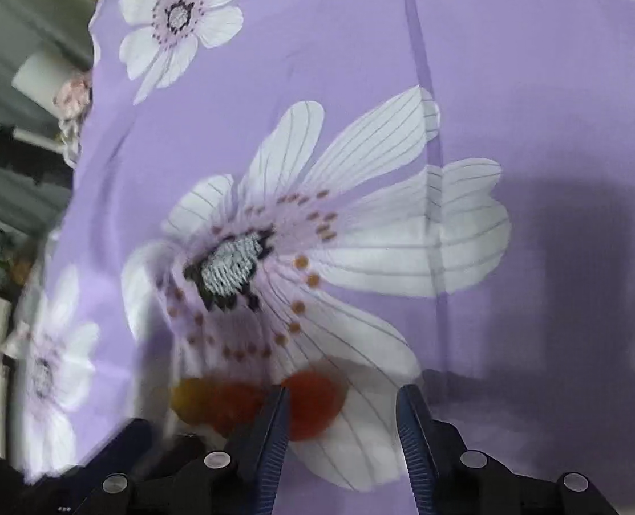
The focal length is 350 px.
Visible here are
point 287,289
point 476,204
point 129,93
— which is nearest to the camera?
point 476,204

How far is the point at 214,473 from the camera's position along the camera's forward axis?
0.07 meters

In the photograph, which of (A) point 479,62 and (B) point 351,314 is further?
(A) point 479,62

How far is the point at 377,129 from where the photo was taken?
18.5 centimetres

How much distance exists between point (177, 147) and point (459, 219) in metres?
0.26

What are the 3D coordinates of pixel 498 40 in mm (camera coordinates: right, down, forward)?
(112, -147, 176)

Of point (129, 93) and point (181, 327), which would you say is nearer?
point (181, 327)

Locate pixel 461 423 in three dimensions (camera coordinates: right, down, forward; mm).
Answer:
(53, 60, 111)

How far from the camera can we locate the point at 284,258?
5.68 inches

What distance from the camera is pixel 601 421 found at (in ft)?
0.27

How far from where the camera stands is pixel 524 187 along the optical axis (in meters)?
0.12

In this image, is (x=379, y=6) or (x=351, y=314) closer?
(x=351, y=314)

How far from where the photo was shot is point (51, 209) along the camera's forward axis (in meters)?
1.61

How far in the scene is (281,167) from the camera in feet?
0.68

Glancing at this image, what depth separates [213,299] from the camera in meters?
0.16

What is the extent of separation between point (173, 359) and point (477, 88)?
225 millimetres

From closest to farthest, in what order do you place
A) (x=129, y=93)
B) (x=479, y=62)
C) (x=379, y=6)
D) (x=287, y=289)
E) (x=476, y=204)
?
(x=476, y=204) → (x=287, y=289) → (x=479, y=62) → (x=379, y=6) → (x=129, y=93)

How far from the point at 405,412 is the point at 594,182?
0.12m

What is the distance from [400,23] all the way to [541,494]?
0.29m

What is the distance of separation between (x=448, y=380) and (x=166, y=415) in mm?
144

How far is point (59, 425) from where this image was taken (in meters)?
0.24

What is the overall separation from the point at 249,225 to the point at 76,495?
0.498 ft

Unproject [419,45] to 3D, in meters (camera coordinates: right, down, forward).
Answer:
(0.065, -0.149, 0.204)
